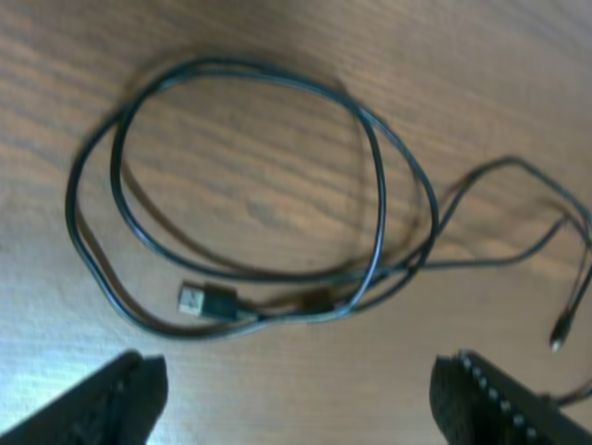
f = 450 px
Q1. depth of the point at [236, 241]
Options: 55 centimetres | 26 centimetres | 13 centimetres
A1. 26 centimetres

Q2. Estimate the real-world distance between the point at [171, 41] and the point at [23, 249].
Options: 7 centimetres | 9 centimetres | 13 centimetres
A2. 13 centimetres

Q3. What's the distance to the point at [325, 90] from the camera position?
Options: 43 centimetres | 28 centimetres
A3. 28 centimetres

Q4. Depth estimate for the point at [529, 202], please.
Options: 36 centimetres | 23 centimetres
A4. 36 centimetres

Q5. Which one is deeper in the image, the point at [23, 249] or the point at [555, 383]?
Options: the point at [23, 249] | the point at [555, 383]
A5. the point at [555, 383]

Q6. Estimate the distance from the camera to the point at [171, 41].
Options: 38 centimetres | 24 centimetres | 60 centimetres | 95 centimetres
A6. 24 centimetres

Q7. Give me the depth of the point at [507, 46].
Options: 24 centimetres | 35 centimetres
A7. 35 centimetres

